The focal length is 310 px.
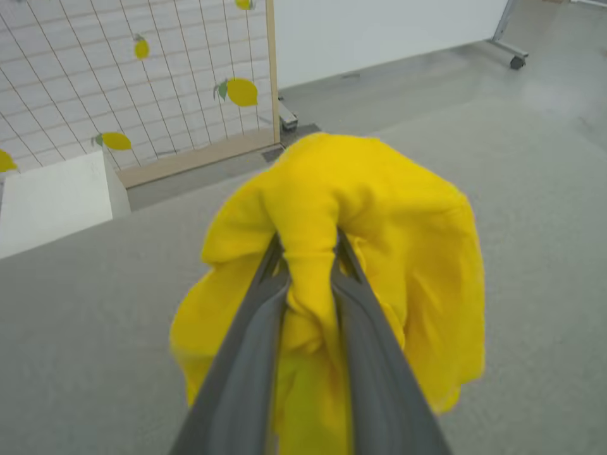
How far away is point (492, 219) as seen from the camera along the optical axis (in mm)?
358

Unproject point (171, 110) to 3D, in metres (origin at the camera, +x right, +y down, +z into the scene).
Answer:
(-0.327, -0.291, 0.742)

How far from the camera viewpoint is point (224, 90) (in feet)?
2.530

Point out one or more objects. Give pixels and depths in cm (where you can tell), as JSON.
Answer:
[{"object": "caster", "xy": [516, 61], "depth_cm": 136.1}, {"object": "garment", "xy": [400, 253]}]

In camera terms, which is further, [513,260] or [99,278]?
[513,260]

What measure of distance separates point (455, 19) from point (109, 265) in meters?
1.491

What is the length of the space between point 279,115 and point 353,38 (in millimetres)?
411

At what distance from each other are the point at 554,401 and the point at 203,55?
819mm

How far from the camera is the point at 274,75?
2.647 feet

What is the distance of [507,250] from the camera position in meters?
0.333

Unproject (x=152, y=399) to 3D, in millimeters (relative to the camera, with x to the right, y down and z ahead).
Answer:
(-114, 131, 232)

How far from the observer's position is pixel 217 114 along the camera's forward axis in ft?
2.657

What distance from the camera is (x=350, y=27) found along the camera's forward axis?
1.006 meters

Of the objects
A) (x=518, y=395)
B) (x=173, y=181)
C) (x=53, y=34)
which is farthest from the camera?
(x=173, y=181)

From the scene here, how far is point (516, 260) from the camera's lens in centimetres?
32.7

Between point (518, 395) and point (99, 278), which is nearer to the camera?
point (518, 395)

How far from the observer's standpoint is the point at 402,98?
3.810 feet

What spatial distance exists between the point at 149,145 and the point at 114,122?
0.328ft
